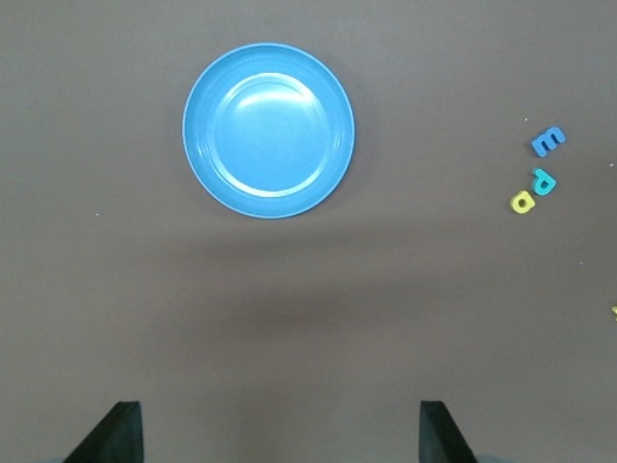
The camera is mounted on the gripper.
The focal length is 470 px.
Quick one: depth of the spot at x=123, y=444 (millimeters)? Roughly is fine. 136
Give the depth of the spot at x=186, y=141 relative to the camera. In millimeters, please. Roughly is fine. 542
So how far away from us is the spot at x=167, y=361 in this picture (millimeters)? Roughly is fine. 624
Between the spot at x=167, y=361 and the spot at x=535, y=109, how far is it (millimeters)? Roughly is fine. 563
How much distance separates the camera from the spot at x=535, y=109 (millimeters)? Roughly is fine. 560
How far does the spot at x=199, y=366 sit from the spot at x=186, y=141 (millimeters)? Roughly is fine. 295
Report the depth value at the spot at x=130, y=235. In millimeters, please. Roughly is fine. 587
